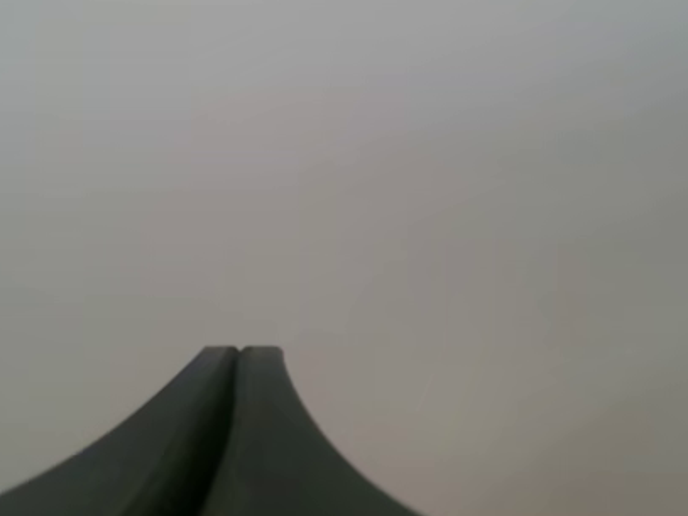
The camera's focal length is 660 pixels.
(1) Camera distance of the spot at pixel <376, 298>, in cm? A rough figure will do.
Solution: roughly 44 centimeters
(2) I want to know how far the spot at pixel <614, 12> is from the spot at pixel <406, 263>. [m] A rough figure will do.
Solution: roughly 0.19 meters
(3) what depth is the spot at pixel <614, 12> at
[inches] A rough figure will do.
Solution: roughly 14 inches
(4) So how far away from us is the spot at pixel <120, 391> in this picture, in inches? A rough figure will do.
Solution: roughly 19 inches
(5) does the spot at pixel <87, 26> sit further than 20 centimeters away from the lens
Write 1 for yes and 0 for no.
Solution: 1
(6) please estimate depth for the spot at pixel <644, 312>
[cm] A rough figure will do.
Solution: roughly 45 centimeters
